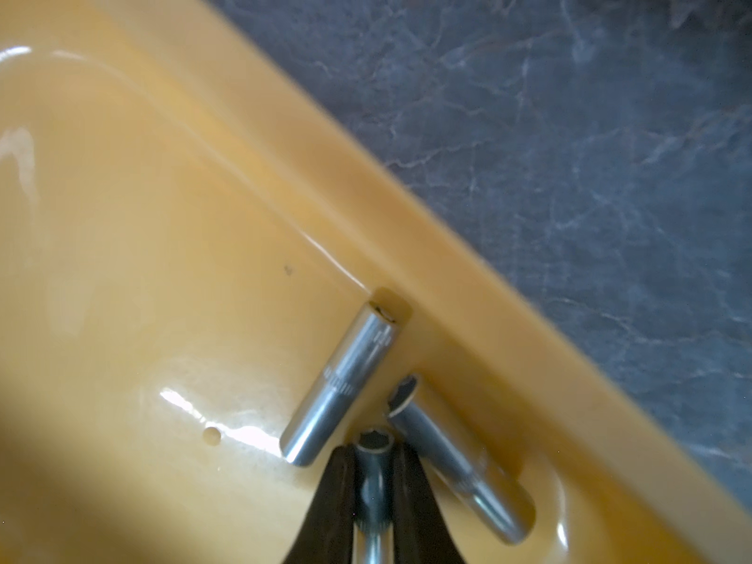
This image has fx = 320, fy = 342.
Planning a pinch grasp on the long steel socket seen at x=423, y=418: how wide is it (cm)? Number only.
1.4
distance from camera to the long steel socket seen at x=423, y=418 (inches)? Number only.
3.3
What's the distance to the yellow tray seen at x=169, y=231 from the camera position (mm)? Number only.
89
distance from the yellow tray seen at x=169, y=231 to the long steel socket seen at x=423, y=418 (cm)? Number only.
8.5
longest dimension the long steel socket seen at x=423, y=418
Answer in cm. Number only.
5.1
